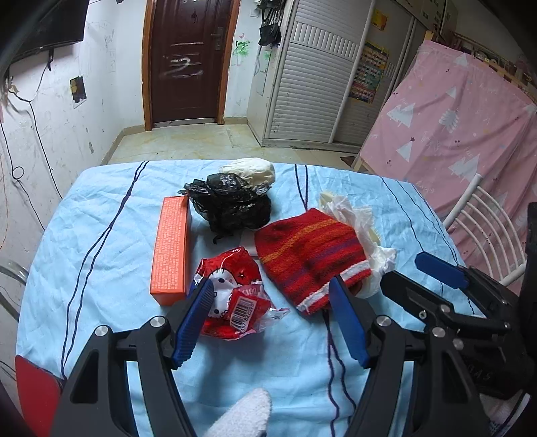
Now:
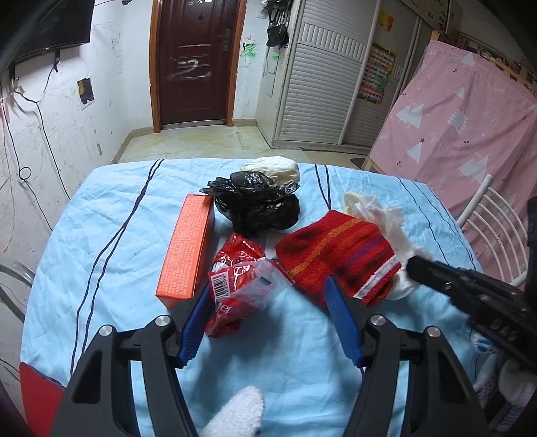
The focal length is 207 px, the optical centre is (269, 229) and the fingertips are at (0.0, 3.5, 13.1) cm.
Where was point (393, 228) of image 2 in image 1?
[361, 229]
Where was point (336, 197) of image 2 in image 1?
[314, 197]
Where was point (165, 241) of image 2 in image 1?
[148, 240]
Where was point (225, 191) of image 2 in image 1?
[200, 193]
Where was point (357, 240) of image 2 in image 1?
[330, 239]
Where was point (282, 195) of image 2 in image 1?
[254, 196]
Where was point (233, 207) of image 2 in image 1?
[208, 208]
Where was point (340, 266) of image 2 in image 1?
[308, 261]
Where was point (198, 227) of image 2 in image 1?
[179, 226]
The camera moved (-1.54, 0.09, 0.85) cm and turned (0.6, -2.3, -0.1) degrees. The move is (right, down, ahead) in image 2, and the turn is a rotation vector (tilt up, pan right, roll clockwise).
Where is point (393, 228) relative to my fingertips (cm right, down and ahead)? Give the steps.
Same point in image 1: (361, 229)
Lens distortion: too large to triangulate
Depth ~ 13.9 cm
Right of the camera ~ 9.6 cm
Down from the camera ~ -0.1 cm
Offset = (right, down, depth) - fingertips = (9.6, -0.1, 13.9) - (0.0, 3.5, 13.1) = (9.6, -3.6, 0.8) cm
Would the fingertips close on that exact spot? no
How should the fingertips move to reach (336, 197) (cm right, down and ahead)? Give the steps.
Same point in image 1: (314, 197)
Lens distortion: too large to triangulate
Depth ~ 23.0 cm
Right of the camera ~ 7.8 cm
Down from the camera ~ -3.6 cm
Offset = (right, down, depth) - fingertips = (7.8, -3.6, 23.0) - (0.0, 3.5, 13.1) = (7.8, -7.1, 9.9) cm
Would the fingertips close on that exact spot? no
